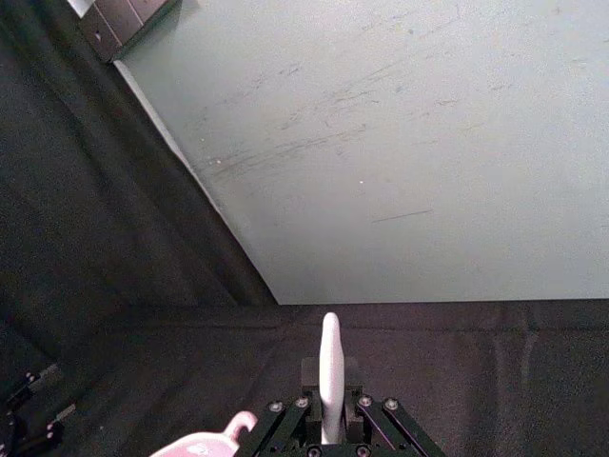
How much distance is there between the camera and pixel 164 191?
0.919 metres

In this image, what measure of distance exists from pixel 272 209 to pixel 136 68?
441mm

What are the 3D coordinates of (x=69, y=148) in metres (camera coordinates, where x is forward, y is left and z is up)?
(0.822, 0.518, 0.180)

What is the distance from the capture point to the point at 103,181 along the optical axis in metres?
0.862

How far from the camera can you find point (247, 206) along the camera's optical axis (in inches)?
36.76

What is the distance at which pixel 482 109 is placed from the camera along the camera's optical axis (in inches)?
22.32

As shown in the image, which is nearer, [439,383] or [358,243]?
[439,383]

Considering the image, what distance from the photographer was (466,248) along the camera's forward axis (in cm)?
71.9

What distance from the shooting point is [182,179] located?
3.002 ft

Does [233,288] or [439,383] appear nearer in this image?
[439,383]

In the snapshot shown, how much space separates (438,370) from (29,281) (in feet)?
2.776

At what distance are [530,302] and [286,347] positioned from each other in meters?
0.276

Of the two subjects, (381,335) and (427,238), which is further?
(427,238)

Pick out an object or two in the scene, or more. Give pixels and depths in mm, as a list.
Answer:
- white handle (330, 376): 142 mm

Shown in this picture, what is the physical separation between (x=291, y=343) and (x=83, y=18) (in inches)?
31.01

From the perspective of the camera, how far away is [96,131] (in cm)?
84.2

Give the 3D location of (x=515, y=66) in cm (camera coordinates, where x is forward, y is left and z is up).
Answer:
(51.6, -29.4, 22.7)

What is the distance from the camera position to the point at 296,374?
426 millimetres
